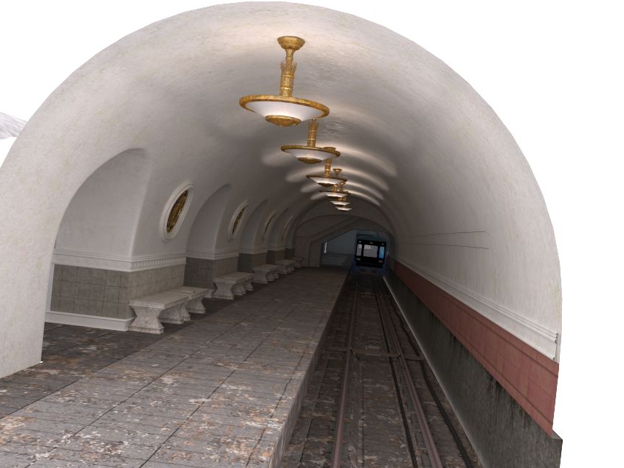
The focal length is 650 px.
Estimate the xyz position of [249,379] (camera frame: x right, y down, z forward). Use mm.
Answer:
(-781, 1828, 8112)

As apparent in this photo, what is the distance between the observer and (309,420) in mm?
10107

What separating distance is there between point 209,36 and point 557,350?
4681mm

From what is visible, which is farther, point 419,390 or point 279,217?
point 279,217

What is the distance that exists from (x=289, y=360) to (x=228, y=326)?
2.85 meters

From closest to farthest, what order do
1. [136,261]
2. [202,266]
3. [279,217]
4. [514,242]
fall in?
1. [514,242]
2. [136,261]
3. [202,266]
4. [279,217]

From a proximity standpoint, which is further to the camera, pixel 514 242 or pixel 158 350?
pixel 158 350

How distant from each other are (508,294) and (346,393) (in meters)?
4.71

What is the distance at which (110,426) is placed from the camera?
5.75 meters

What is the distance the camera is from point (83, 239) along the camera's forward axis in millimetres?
10634

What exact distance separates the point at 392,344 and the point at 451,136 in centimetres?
1122

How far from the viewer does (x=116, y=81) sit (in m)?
6.93

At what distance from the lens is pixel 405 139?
1069cm

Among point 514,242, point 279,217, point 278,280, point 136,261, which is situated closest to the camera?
point 514,242

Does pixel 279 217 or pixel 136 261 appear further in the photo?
pixel 279 217

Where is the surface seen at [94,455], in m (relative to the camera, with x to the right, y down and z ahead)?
(-1.71, 1.74, 5.04)

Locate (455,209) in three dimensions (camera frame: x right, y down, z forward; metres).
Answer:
(2.43, -0.41, 10.97)

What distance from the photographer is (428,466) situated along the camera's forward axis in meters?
8.35

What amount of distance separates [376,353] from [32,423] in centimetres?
1143

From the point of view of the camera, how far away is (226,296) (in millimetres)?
16621

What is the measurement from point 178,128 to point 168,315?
3.89 m

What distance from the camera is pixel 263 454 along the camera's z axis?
5452mm

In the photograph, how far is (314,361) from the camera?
1097 centimetres
